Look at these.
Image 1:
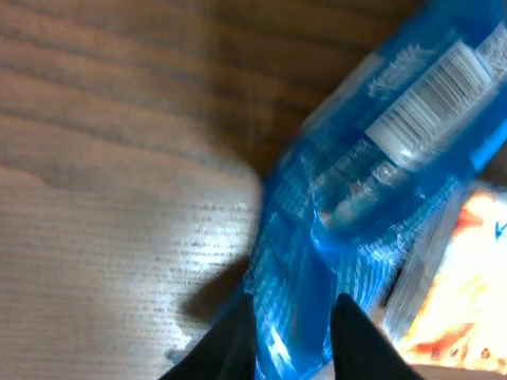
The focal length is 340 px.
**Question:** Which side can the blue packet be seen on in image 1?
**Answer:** right

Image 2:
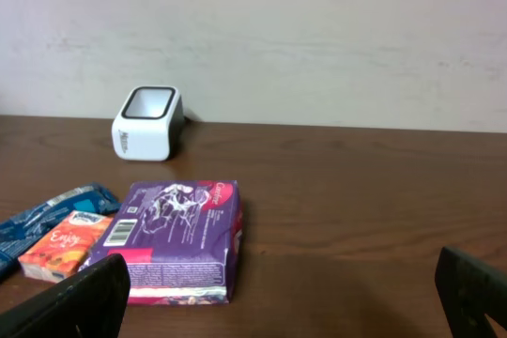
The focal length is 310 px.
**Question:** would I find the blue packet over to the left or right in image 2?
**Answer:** left

